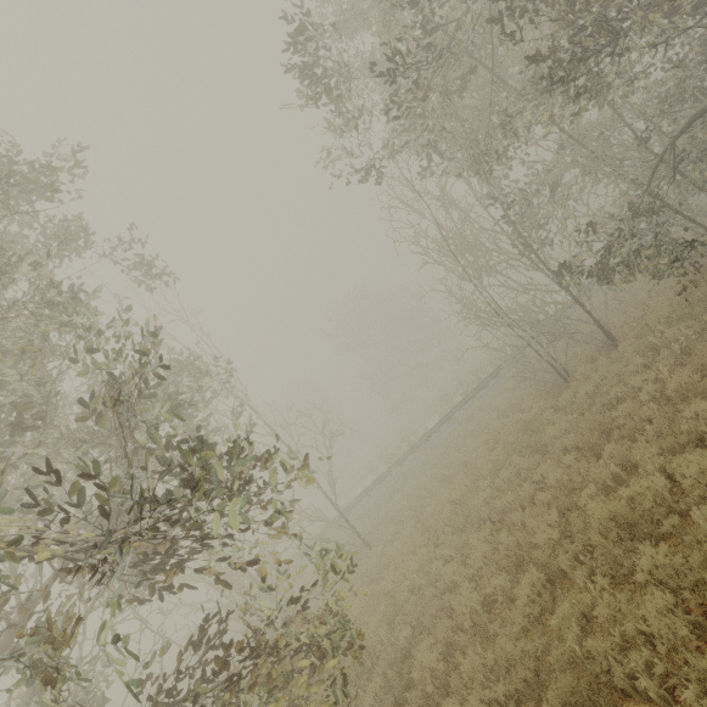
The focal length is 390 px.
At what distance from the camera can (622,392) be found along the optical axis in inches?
382

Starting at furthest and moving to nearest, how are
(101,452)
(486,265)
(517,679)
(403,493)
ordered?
(403,493), (486,265), (101,452), (517,679)

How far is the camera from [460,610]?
6950mm

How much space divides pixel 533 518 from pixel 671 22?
10.9 metres

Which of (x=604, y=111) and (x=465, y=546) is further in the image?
(x=604, y=111)

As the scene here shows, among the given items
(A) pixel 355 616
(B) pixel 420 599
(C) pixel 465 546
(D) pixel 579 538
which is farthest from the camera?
(A) pixel 355 616

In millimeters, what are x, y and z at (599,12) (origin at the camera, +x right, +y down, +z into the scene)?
(4202, -5794, 6429)

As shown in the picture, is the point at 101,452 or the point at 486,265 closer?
the point at 101,452

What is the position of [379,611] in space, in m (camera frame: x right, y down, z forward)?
(0.72, 6.97, 10.54)

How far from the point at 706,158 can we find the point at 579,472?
29.9 feet

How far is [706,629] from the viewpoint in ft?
13.7

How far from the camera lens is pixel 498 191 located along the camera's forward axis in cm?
1188

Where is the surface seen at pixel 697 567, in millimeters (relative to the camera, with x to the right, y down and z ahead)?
(3839, 2384, 4198)

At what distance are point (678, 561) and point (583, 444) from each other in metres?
4.16

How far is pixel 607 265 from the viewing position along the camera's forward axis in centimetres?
999

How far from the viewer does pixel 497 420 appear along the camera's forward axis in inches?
660

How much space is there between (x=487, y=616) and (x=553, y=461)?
4067 millimetres

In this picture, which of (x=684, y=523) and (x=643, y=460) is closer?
(x=684, y=523)

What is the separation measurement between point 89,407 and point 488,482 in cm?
1077

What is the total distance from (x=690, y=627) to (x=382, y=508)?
16.8 meters

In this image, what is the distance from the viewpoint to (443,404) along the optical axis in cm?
2942

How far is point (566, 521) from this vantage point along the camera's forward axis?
7.23 m
